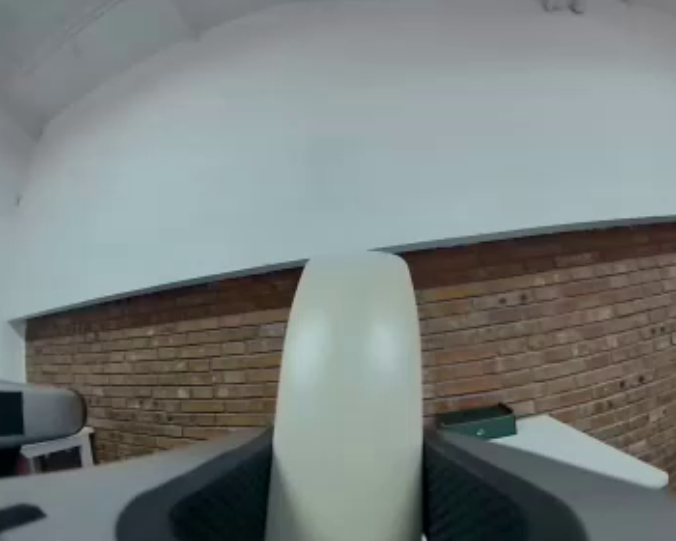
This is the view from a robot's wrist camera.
Relative to the camera, is the spot at pixel (493, 128) nearer than the spot at pixel (377, 387)?
Answer:
no
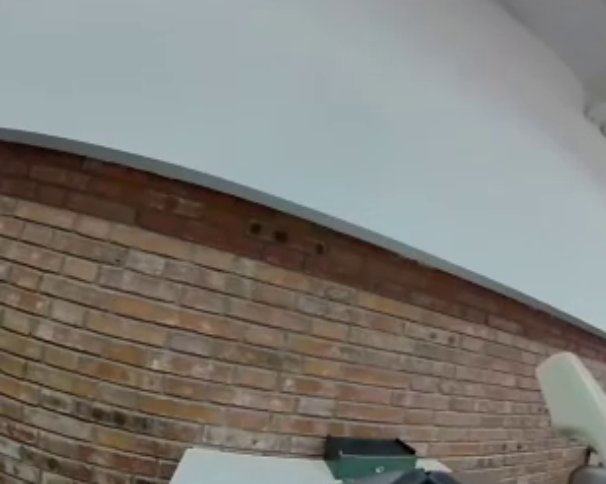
Relative to the camera, is the spot at pixel (565, 378) nearer than the spot at pixel (386, 380)?
Answer:
yes
